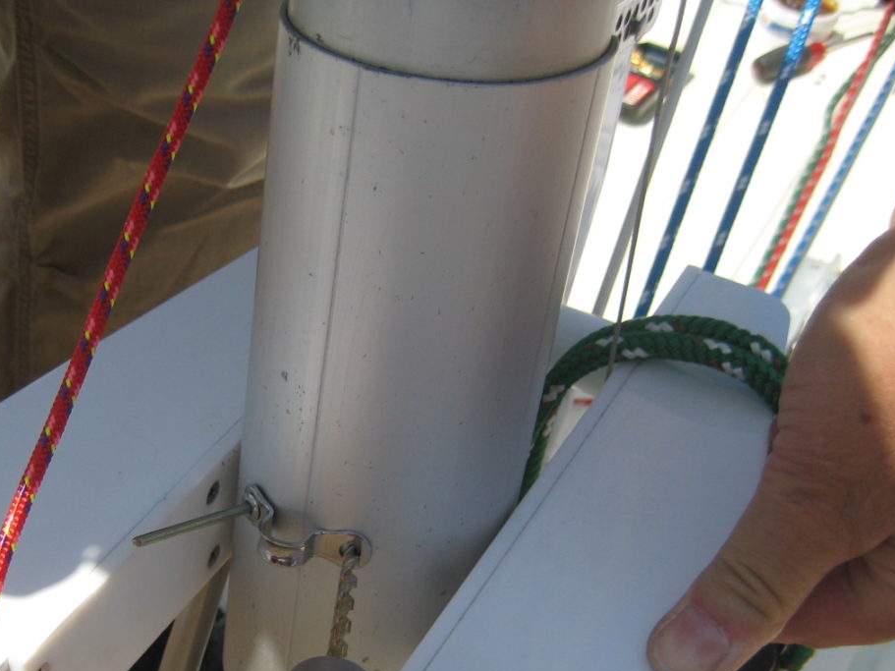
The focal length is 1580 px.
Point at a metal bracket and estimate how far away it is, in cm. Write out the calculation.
Pixel: (268, 542)
Edges: (133, 539), (370, 550)
Apparent span = sqrt((370 - 133)^2 + (550 - 539)^2) = 237 px
Physical span ≈ 10.1 cm
Distance = focal length * physical span / apparent span = 1580 * 10.1 / 237 = 67.3 cm
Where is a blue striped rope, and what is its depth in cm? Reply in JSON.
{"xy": [844, 170], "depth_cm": 100.0}
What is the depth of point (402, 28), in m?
0.544
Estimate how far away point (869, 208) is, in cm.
124.8
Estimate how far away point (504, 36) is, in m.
0.544
